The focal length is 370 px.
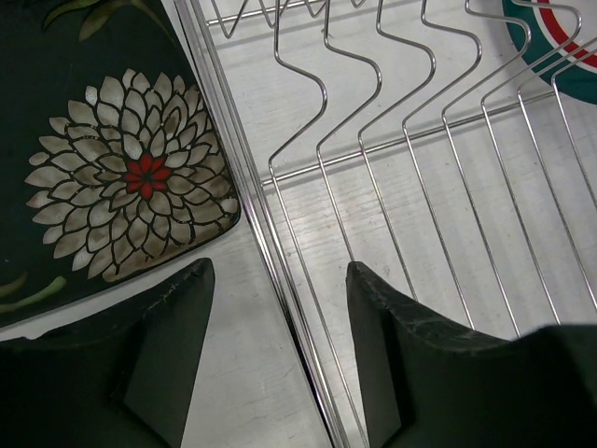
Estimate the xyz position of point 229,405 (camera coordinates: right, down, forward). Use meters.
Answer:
(-0.039, 0.114, 0.233)

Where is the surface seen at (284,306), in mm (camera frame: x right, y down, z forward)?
(-4, 52, 244)

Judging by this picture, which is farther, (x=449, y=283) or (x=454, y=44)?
(x=454, y=44)

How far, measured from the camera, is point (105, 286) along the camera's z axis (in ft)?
0.685

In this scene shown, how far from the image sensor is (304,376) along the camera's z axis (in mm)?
241

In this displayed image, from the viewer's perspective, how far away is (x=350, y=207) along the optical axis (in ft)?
0.847

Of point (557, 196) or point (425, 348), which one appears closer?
point (425, 348)

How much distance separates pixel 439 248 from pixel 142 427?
23.2cm

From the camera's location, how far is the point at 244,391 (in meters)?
0.235

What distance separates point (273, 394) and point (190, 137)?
0.174m

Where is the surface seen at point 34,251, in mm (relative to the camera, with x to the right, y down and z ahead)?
(-155, 14, 218)

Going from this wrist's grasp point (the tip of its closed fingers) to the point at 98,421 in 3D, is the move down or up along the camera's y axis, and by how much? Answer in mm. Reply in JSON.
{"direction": "down", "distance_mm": 19}

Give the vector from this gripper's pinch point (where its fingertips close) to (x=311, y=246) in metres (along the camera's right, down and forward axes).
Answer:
(0.019, -0.004, 0.102)

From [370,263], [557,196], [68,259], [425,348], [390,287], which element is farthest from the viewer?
[557,196]

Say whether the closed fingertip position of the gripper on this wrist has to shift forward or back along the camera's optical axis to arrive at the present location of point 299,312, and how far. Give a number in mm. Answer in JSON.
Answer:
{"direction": "forward", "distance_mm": 95}

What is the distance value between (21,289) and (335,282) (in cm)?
19.1

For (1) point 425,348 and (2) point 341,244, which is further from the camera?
(2) point 341,244

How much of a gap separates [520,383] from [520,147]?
295 millimetres

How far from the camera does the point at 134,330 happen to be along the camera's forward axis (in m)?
0.078

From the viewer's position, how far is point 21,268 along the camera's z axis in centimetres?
21.5

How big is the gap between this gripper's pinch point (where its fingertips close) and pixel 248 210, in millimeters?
106

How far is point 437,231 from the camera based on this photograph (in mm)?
264

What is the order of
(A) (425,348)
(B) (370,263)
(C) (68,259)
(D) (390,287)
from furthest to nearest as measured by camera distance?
(B) (370,263) → (C) (68,259) → (D) (390,287) → (A) (425,348)

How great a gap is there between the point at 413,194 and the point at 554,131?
13.2 cm

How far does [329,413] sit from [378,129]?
20.0cm

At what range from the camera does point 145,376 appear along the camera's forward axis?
82mm

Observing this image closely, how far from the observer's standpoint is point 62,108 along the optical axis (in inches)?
9.09
